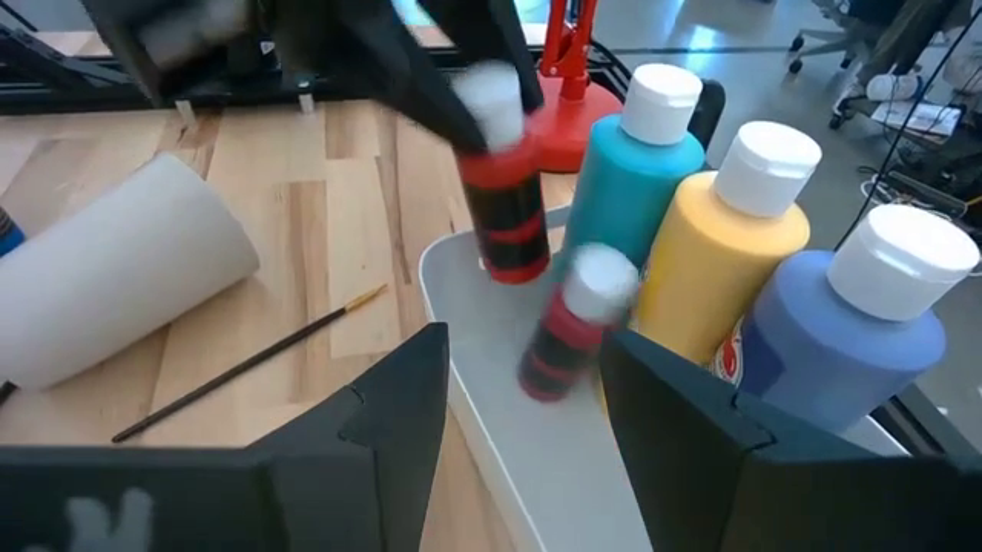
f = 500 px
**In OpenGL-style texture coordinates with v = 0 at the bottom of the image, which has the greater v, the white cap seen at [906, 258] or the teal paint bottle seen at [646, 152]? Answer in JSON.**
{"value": "the teal paint bottle"}

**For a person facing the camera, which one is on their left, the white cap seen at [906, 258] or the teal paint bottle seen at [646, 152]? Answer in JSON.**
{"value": "the white cap"}

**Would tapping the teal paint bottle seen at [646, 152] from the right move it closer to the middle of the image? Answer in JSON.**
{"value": "yes"}

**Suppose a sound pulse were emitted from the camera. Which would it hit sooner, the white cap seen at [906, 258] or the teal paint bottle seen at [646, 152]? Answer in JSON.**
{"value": "the white cap"}

